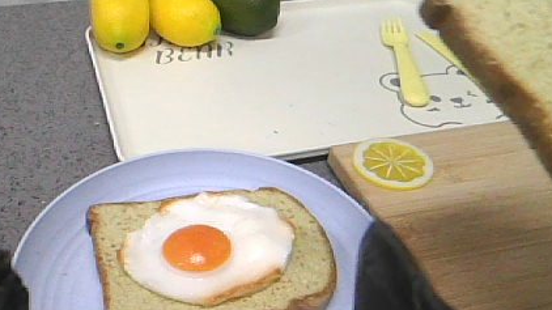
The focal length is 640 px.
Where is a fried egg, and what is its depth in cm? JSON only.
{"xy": [209, 249], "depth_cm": 37.0}
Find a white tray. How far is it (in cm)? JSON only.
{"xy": [294, 92], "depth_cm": 57.7}
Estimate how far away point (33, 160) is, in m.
0.494
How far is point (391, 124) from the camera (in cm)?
53.7
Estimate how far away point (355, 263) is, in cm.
39.9
